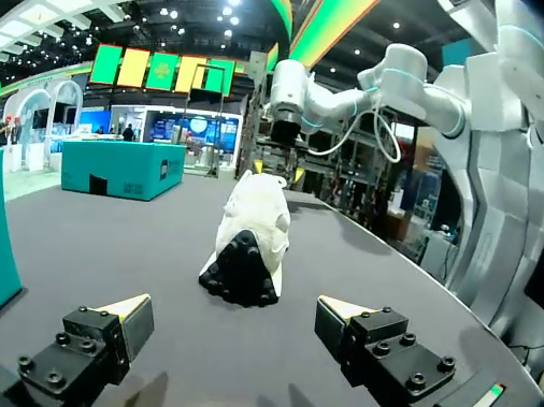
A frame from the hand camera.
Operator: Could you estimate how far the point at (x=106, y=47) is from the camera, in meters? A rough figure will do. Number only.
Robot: 3.98
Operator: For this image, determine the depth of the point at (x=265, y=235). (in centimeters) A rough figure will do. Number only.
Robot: 21
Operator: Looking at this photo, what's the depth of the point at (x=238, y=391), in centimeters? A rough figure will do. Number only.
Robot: 11
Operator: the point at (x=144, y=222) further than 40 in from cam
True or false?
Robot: False.
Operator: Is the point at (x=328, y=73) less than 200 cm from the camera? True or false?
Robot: False.
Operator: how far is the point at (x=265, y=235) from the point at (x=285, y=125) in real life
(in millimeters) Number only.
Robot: 389
